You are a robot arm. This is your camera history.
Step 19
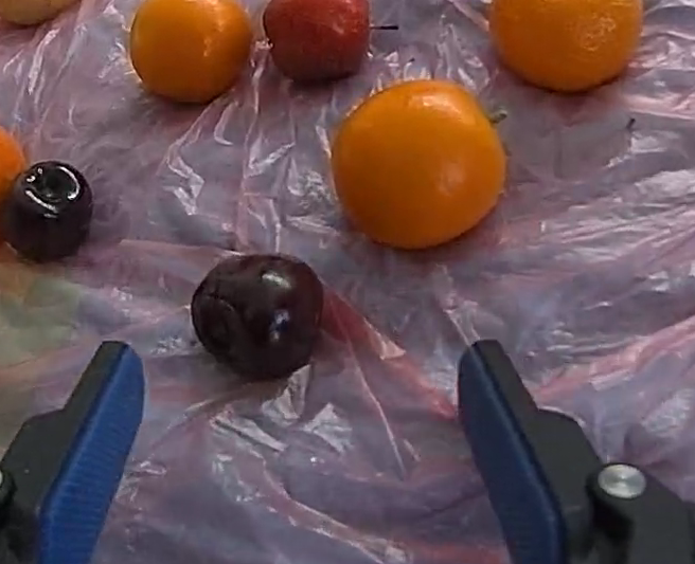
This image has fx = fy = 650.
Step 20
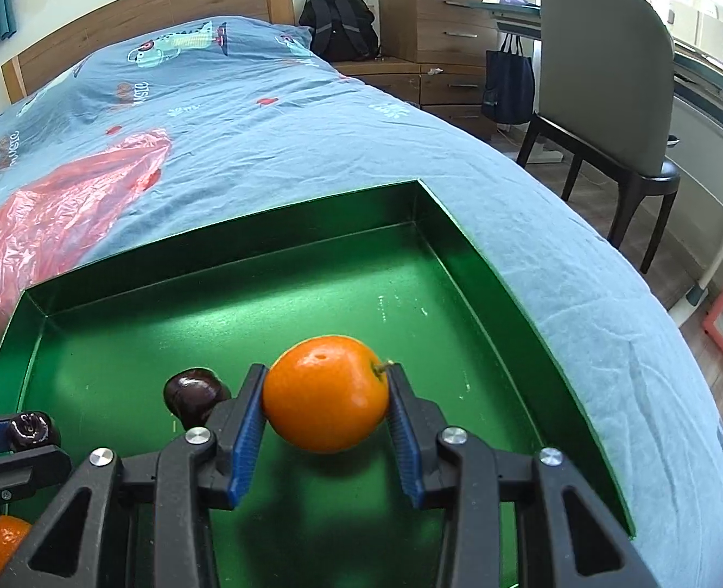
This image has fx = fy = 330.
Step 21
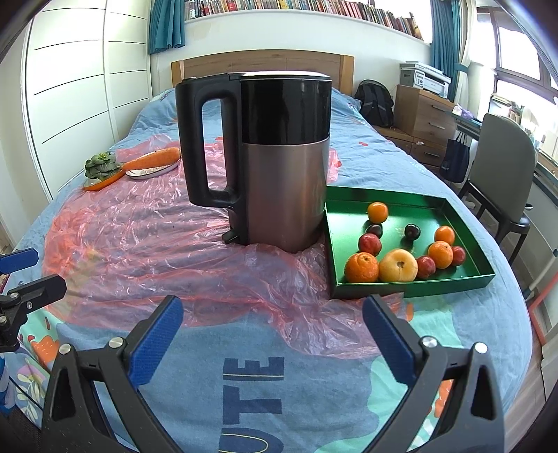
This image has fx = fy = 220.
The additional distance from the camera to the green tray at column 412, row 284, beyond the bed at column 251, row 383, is 5.1 centimetres.
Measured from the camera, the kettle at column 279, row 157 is 21.7 centimetres away.
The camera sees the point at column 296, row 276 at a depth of 24.8 centimetres.
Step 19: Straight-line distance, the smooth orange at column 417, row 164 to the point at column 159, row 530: 9.4 centimetres.
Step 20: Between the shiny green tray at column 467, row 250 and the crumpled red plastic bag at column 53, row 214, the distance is 42.7 centimetres.
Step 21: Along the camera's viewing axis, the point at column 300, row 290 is 23.6 centimetres out.
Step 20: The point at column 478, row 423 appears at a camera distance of 13.1 centimetres.
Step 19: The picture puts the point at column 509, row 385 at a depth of 10.1 centimetres.
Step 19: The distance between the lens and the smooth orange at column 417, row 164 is 13.9 centimetres.
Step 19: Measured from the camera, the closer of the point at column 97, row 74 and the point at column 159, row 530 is the point at column 159, row 530.
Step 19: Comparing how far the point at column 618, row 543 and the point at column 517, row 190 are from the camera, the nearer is the point at column 618, row 543.
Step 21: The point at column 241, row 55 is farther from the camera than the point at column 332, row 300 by 105.8 centimetres.
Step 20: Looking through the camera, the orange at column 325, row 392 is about 9.3 centimetres away.
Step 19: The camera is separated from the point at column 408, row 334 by 13.8 centimetres.
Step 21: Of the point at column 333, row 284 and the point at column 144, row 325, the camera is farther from the point at column 333, row 284.
